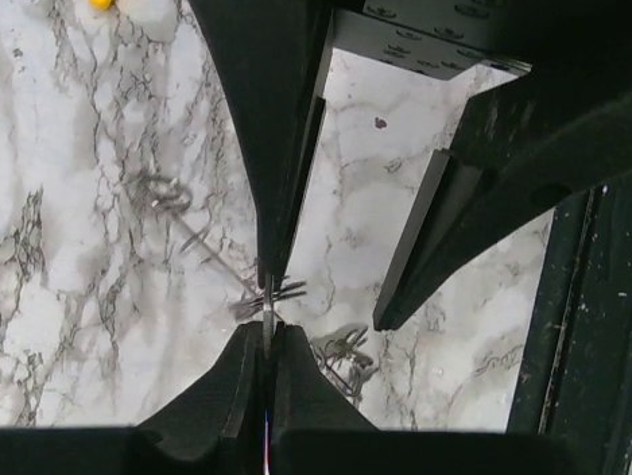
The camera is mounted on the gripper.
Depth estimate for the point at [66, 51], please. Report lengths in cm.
39.5 centimetres
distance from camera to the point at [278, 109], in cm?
11.2 centimetres
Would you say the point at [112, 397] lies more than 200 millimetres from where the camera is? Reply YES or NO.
YES
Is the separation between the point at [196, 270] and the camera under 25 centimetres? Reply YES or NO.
NO
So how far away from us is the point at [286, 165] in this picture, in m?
0.126 metres
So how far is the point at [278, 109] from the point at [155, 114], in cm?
30.9 centimetres
